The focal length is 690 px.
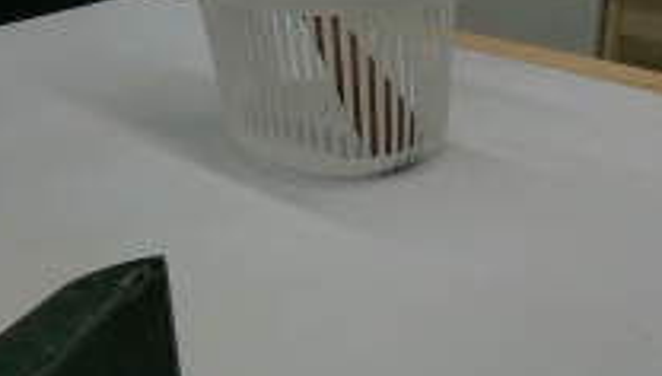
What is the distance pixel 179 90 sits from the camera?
475 millimetres

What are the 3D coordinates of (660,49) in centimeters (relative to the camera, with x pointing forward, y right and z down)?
(162.2, 80.7, -34.2)

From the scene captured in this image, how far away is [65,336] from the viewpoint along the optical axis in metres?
0.073

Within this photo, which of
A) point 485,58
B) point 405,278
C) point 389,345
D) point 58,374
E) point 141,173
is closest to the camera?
point 58,374

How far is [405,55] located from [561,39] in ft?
4.412

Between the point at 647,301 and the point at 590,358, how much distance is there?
0.042m

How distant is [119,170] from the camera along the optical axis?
380mm

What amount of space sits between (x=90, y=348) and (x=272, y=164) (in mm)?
297

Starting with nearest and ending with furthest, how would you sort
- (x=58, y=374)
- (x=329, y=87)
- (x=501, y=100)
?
(x=58, y=374) → (x=329, y=87) → (x=501, y=100)

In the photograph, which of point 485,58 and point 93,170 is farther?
point 485,58

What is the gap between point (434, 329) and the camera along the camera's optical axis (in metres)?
0.244

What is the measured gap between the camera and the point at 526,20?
1584 millimetres

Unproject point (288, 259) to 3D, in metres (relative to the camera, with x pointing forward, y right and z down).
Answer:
(0.292, -0.017, 0.030)

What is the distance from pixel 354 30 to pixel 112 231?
0.456ft

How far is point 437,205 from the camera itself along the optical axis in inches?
12.59

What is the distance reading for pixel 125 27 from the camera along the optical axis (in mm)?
621

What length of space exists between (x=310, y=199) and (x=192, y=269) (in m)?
0.069

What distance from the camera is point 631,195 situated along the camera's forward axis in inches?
12.28

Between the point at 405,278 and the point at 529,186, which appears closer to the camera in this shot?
the point at 405,278

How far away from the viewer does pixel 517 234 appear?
0.292 metres

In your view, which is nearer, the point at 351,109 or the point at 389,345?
the point at 389,345

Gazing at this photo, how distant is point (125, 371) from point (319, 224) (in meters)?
0.234

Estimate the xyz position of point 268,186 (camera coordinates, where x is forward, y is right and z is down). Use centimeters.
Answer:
(35.0, -2.9, 0.0)
